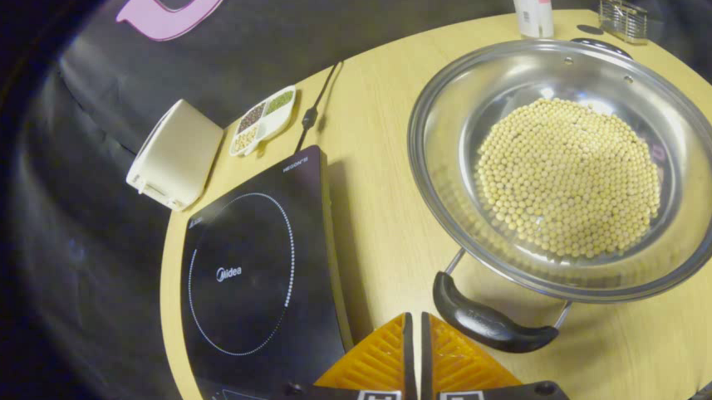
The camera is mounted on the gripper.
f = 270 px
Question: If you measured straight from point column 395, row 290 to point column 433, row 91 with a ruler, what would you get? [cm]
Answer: 20.8 cm

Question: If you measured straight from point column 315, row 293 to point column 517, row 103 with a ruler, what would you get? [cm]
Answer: 28.9 cm

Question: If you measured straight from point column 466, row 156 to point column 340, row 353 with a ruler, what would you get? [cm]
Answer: 22.4 cm

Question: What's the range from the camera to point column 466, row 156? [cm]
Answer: 23.1 cm

